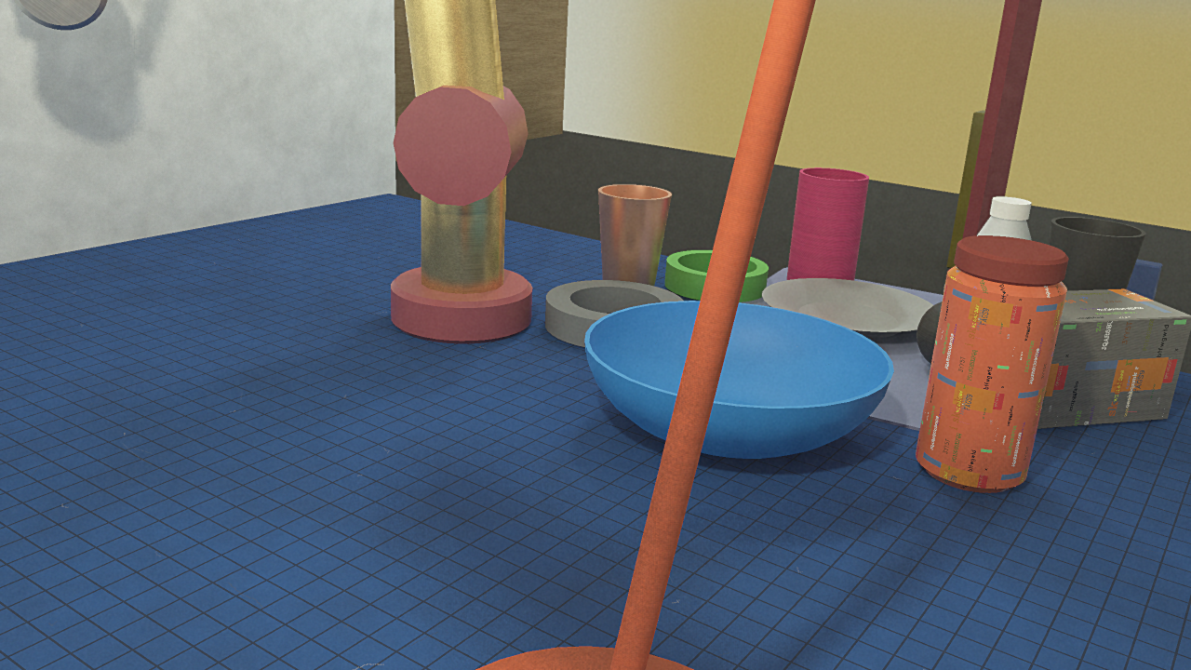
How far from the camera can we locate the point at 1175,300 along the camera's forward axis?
11.538 ft

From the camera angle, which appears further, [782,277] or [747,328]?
[782,277]

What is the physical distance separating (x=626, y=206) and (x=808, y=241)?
19.6 cm

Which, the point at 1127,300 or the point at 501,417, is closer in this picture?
the point at 501,417

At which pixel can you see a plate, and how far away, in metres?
(850, 304), 0.949 metres

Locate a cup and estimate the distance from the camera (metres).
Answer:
(632, 231), 0.916 metres

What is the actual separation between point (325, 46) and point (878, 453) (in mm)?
828

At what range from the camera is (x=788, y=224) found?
4.29m

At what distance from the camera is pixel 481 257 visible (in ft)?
2.67

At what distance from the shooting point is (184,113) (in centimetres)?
105.9

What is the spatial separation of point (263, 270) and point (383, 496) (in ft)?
1.53

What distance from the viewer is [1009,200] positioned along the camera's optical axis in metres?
0.84

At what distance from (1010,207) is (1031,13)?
2.01 meters

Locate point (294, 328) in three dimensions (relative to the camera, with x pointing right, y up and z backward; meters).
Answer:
(-0.241, 0.005, -0.822)

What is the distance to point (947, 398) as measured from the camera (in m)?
0.61

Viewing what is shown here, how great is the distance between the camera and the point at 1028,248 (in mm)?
594

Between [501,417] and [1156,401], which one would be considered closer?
[501,417]

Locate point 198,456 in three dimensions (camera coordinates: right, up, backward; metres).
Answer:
(-0.234, -0.072, -0.605)

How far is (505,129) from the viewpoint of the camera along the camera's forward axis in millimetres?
758
